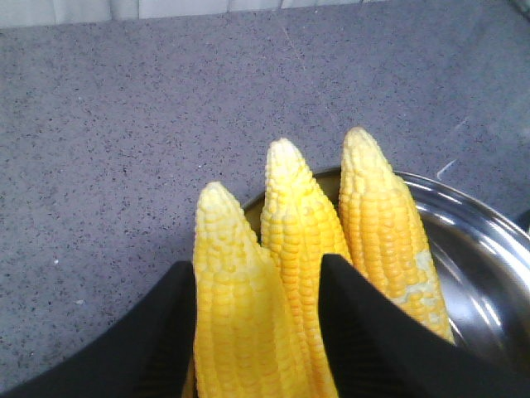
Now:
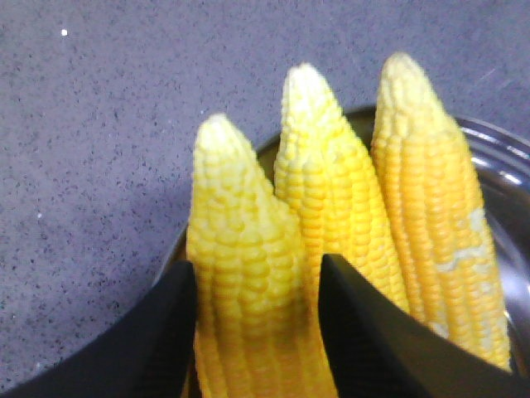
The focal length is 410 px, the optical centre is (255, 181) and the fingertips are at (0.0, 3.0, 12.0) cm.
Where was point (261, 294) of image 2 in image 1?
[249, 321]
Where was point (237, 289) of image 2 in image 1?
[230, 318]
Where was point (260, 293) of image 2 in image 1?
[248, 320]
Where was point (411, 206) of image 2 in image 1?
[369, 249]
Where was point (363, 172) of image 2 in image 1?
[329, 223]
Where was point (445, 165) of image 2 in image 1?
[394, 216]
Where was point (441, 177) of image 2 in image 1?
[392, 226]
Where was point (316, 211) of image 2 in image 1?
[293, 254]
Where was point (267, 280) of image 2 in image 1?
[253, 310]
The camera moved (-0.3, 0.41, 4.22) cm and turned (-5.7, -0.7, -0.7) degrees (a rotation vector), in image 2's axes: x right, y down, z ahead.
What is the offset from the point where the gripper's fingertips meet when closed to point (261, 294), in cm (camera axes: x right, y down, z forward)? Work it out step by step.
Same point in image 1: (249, 321)
Lens distortion: small, but there's too little parallax to triangulate reliably
Estimated depth: about 11.6 cm
Right of the camera = (x - centre x) * depth / focal length = (261 - 255) * 11.6 / 410 = 0.2 cm
Down from the camera = (y - centre y) * depth / focal length = (294 - 181) * 11.6 / 410 = 3.2 cm
From the fingertips = (right, down, depth) - fingertips = (0.2, 3.2, 11.6) - (0.0, 3.0, 12.0) = (0.2, 0.2, -0.4) cm
Would the fingertips close on that exact spot? yes
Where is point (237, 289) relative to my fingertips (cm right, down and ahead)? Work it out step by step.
Same point in image 1: (230, 318)
Lens distortion: small, but there's too little parallax to triangulate reliably
Estimated depth: about 11.6 cm
Right of the camera = (x - centre x) * depth / focal length = (237 - 255) * 11.6 / 410 = -0.5 cm
Down from the camera = (y - centre y) * depth / focal length = (289 - 181) * 11.6 / 410 = 3.1 cm
From the fingertips = (right, down, depth) - fingertips = (-0.5, 3.1, 11.6) - (0.0, 3.0, 12.0) = (-0.5, 0.1, -0.4) cm
Would the fingertips close on that exact spot? yes
